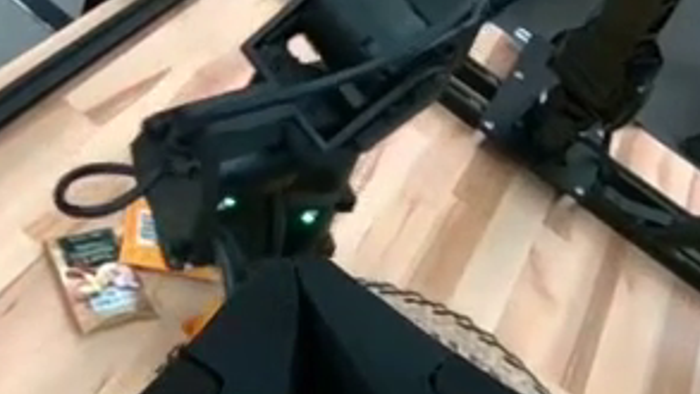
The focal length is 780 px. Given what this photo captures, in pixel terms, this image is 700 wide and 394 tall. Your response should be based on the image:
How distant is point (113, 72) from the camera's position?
641mm

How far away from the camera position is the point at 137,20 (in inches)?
26.72

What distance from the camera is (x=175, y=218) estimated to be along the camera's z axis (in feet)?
1.342

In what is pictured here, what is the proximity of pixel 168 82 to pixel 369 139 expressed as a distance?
33.4 cm

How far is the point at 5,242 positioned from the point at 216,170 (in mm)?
228

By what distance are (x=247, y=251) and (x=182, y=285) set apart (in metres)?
0.130

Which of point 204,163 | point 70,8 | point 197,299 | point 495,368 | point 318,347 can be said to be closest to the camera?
point 318,347

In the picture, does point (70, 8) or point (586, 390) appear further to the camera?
point (70, 8)

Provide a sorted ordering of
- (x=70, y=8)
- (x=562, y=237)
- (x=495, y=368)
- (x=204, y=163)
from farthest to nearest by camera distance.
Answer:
1. (x=70, y=8)
2. (x=562, y=237)
3. (x=495, y=368)
4. (x=204, y=163)

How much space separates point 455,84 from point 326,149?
1.566ft

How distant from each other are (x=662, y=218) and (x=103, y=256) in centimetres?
55.4

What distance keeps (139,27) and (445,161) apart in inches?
12.45

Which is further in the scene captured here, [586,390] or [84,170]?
[586,390]

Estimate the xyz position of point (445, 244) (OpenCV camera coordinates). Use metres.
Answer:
(0.080, 0.041, 0.702)

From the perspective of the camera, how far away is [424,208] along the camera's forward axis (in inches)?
28.16

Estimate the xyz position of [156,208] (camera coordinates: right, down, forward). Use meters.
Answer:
(-0.106, 0.007, 0.411)

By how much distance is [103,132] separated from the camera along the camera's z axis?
598mm

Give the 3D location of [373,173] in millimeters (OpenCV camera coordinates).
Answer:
(18, -22, 712)

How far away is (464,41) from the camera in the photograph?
0.380m

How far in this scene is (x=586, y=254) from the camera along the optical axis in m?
0.780

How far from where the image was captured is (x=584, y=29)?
71.0 centimetres

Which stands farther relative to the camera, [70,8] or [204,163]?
[70,8]

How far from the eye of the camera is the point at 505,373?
640 mm
